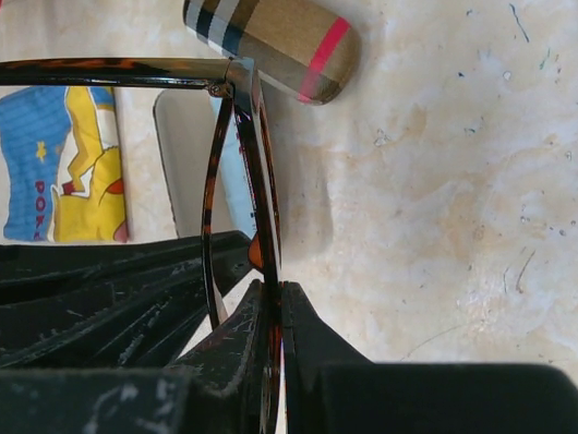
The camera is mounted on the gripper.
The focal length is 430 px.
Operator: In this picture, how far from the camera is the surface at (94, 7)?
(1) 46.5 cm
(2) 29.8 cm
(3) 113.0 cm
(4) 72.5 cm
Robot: 1
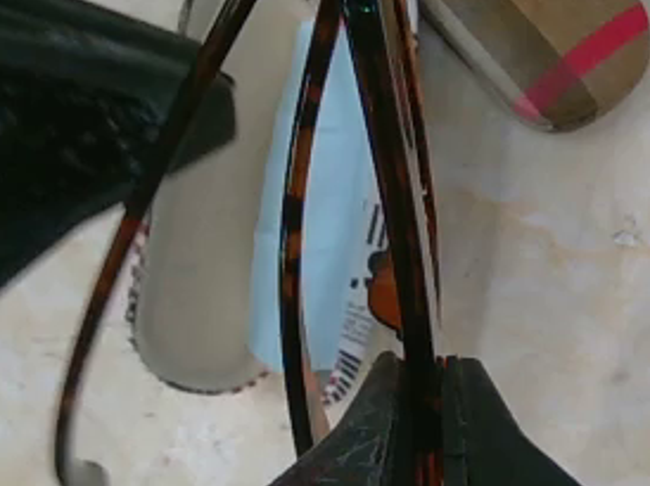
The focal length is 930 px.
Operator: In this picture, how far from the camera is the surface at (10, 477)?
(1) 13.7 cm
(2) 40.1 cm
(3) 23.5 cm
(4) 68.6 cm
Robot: 2
